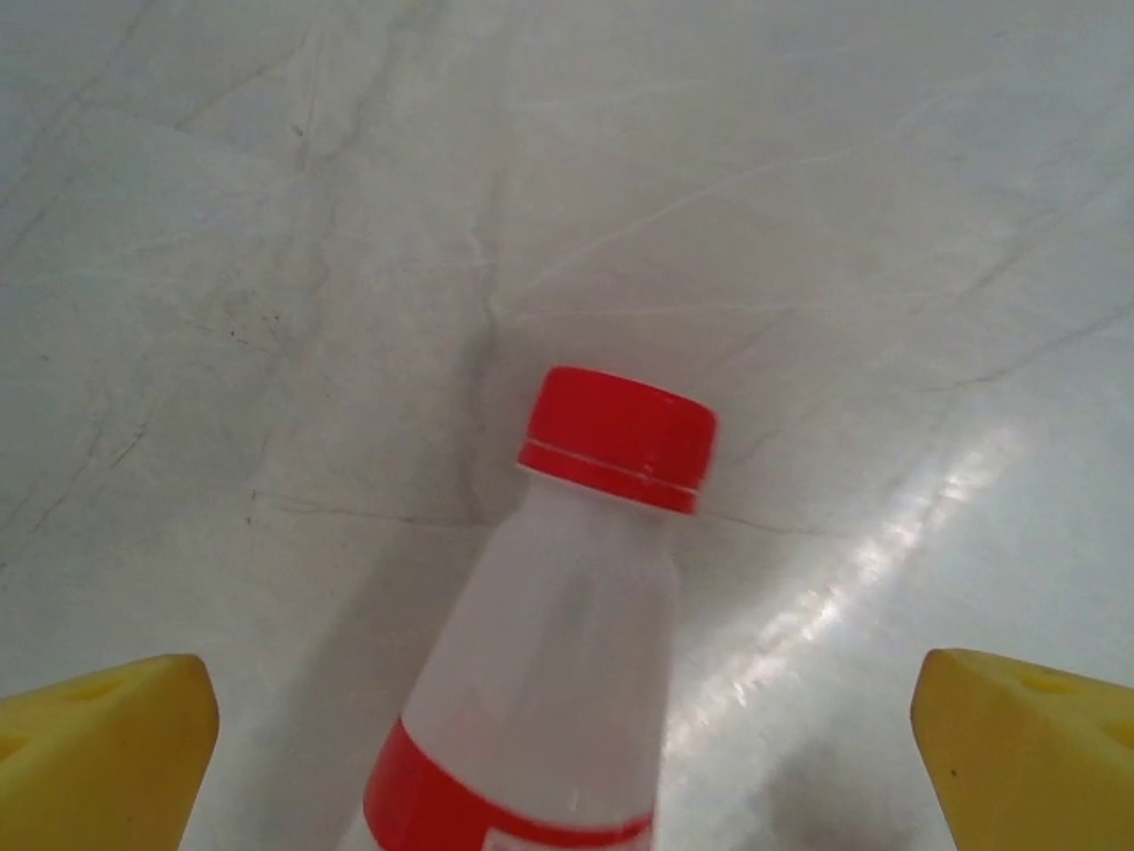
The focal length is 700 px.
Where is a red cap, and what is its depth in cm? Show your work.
Pixel: (615, 435)
Endpoints: (533, 409), (707, 464)
Apparent size = √((707 - 533)² + (464 - 409)²) = 182 px
Real size ≈ 2.9 cm
Distance from the camera = focal length · real size / apparent size = 700 · 2.9 / 182 = 11.2 cm
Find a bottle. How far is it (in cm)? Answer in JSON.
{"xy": [525, 740], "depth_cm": 9.6}
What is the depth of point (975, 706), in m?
0.081
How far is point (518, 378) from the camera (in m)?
0.129
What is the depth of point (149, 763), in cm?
7.9
